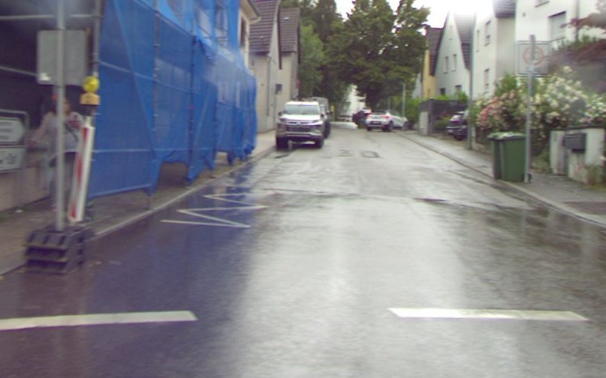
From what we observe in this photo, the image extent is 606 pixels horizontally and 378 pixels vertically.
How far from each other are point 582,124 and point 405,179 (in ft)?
13.7

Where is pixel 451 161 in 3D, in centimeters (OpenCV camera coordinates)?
(437, -85, 2390)

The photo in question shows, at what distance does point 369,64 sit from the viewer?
64.0 m

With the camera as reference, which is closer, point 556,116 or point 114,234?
point 114,234

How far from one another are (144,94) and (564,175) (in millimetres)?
11844

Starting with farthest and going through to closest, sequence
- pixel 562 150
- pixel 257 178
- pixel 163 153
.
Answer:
pixel 562 150 → pixel 257 178 → pixel 163 153

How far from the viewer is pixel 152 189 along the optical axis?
12.5 meters

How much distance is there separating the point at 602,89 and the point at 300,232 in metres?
12.8

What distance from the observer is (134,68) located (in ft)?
30.7

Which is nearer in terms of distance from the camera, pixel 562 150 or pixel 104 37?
pixel 104 37

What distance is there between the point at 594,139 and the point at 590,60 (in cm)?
423

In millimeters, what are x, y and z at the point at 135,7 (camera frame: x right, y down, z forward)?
(-2167, -2269, 9372)

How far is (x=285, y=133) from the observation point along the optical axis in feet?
95.5

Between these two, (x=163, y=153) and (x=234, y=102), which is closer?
(x=163, y=153)

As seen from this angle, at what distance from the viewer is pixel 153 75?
10461mm

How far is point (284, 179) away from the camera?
1566cm

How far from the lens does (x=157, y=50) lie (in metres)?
10.6

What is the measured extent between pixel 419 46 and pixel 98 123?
60526 mm

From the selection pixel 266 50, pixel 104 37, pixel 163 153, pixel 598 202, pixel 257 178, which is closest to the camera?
pixel 104 37

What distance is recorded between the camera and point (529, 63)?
21.4m

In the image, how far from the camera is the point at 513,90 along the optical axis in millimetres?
24659

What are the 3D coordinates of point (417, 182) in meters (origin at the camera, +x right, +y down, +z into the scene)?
(2.31, -0.16, 16.47)

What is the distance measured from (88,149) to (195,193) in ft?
15.7
